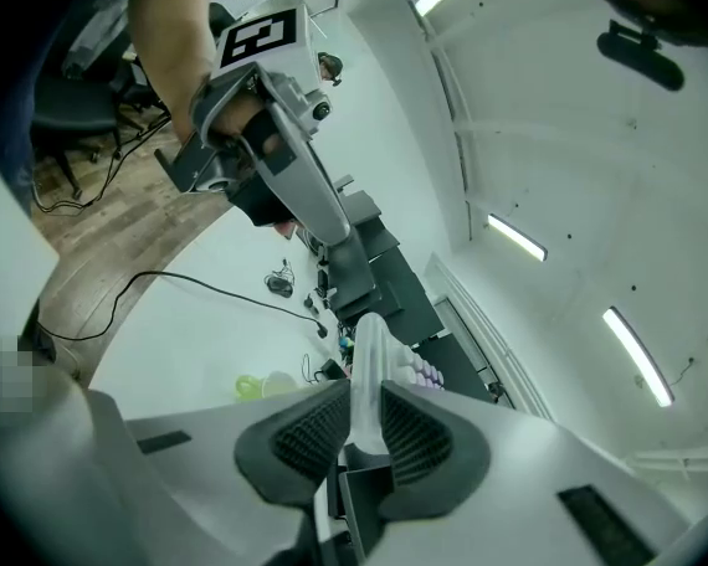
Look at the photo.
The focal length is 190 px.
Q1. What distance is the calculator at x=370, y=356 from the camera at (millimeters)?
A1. 120 millimeters

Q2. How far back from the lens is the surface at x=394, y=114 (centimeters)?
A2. 234.4 centimeters

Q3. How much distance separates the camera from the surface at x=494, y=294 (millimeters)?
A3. 3069 millimeters

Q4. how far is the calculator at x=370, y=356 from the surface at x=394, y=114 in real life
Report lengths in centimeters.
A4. 358.3 centimeters

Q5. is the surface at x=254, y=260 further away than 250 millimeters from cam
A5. Yes

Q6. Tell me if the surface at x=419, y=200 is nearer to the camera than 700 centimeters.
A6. Yes

